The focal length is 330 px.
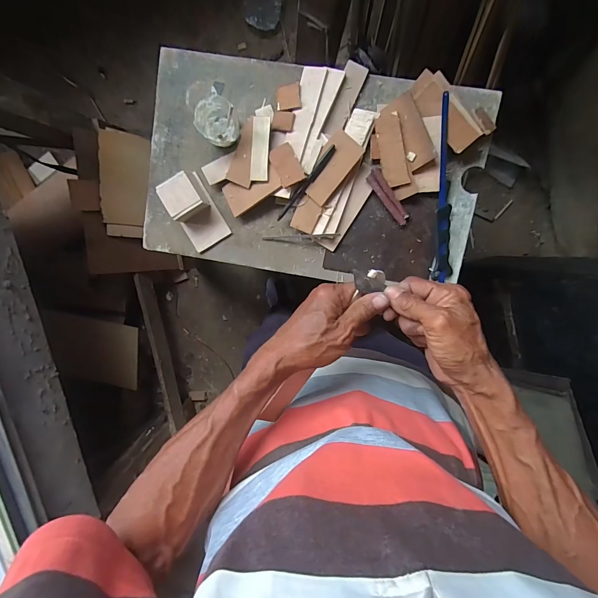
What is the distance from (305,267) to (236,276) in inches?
24.61

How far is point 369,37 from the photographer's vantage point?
3.230 feet

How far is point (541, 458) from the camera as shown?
0.28 metres

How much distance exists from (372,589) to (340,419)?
6.44 inches

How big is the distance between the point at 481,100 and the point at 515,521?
57.0 cm

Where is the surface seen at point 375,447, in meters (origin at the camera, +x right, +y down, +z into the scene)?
(0.061, 0.118, 0.266)

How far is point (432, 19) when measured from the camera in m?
0.76

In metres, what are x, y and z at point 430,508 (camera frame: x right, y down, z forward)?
(0.085, 0.136, 0.217)

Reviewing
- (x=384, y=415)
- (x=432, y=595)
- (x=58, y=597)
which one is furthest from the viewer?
(x=384, y=415)

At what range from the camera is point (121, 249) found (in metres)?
1.02

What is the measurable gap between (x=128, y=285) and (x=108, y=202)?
28.0 cm

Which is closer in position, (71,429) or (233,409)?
(233,409)

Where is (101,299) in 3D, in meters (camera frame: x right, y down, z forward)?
(-0.757, 0.001, 1.281)

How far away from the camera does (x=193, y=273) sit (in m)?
1.20

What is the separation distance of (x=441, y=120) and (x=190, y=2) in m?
1.01

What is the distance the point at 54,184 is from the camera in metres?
1.17

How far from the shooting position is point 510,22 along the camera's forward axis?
721mm

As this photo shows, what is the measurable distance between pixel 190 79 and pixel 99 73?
2.760 feet

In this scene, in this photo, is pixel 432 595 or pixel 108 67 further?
pixel 108 67

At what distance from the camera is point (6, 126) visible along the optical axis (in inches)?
29.57

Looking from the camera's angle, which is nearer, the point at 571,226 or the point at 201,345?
the point at 571,226

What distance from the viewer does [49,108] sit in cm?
84.6

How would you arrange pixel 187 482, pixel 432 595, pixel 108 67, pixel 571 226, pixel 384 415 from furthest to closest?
pixel 108 67 > pixel 571 226 > pixel 384 415 > pixel 187 482 > pixel 432 595
